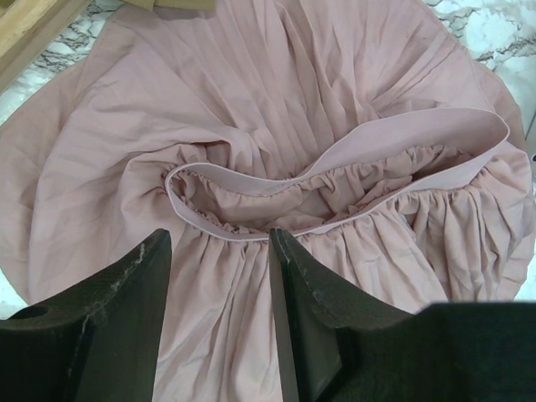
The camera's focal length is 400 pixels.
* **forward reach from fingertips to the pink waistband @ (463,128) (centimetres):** 14.4
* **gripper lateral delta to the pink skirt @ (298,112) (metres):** right: 0.054
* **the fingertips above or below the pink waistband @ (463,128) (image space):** below
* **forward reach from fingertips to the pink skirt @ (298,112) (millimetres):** 168
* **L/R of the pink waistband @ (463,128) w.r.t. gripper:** right
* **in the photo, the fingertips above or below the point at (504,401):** above
